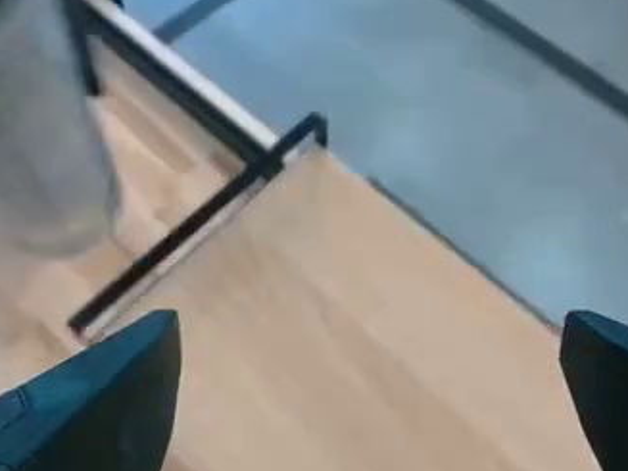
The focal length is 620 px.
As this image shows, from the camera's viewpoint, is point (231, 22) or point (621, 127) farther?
point (231, 22)

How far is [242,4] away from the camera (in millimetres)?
1871

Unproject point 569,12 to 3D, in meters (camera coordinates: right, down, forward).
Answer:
(0.743, -0.648, 1.801)

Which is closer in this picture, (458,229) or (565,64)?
(458,229)

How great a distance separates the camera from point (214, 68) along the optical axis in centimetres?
175.1

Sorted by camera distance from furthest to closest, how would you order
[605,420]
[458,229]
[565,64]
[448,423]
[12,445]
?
1. [565,64]
2. [458,229]
3. [448,423]
4. [605,420]
5. [12,445]

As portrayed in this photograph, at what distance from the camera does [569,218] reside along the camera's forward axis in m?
1.496

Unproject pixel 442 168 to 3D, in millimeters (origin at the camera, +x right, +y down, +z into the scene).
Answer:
(323, -169, 1569)

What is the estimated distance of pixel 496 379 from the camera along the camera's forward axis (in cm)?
36.2

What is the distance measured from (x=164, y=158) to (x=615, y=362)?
1.846 ft

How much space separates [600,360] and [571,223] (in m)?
1.506

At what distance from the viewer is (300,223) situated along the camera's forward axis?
411 millimetres

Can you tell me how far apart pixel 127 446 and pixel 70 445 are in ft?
0.053

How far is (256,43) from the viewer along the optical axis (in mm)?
1791

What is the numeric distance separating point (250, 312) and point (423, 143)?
4.243 feet

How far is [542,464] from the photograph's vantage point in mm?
340

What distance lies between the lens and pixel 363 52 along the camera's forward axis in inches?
69.27
